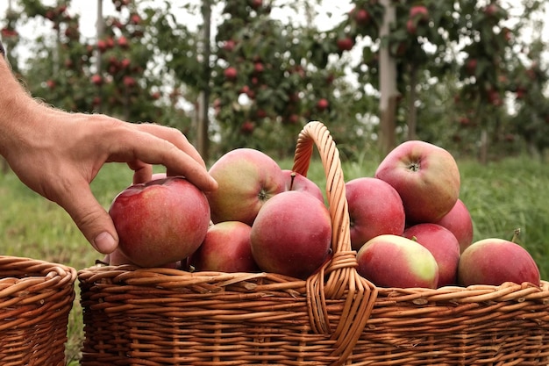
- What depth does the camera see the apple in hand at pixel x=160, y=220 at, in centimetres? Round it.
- Close to 74 cm.
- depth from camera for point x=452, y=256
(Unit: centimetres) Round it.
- Looks like 86 cm.
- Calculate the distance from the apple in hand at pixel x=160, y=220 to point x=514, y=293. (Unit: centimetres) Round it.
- Around 31 cm, point to point.
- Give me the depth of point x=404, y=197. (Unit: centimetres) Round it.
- Roughly 90 cm from the viewpoint.
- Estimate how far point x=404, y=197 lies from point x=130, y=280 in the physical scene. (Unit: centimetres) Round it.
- 30 cm
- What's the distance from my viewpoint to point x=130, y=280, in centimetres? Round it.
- It's 75 cm away.
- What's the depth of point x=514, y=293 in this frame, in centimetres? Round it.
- Estimated at 77 cm.
